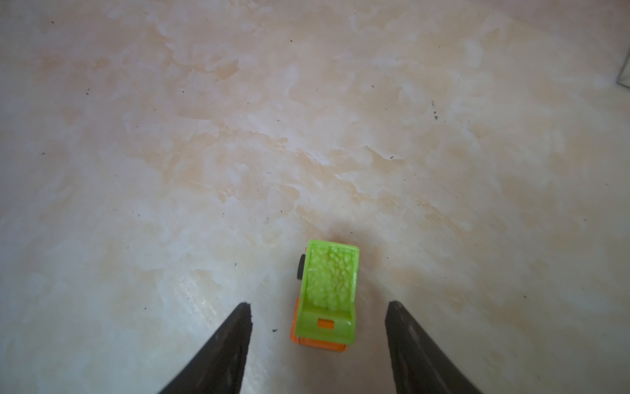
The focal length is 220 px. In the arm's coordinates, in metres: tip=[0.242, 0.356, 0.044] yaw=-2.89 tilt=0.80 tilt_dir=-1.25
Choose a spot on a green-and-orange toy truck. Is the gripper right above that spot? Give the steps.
Green-and-orange toy truck: at (325, 316)
Where the gripper would land: (315, 312)
Gap right in the picture ≈ 0.004 m
Gap up in the picture ≈ -0.002 m
Picture right, in the arm's axes = (cos(yaw), sin(yaw)) = (cos(-2.89), sin(-2.89)) = (-0.969, -0.249)
Picture up, in the arm's axes = (-sin(yaw), cos(yaw)) = (0.249, -0.969)
Move = gap right · picture right + gap up · picture up = 0.004 · (-0.969, -0.249) + (-0.002) · (0.249, -0.969) = (-0.004, 0.001) m
Target = tip + move = (0.242, 0.356) + (-0.004, 0.001) = (0.238, 0.357) m
Distance to move = √((-0.004)² + 0.001²) = 0.004 m
Lined up (within 0.02 m)? 0.004 < 0.02, so yes
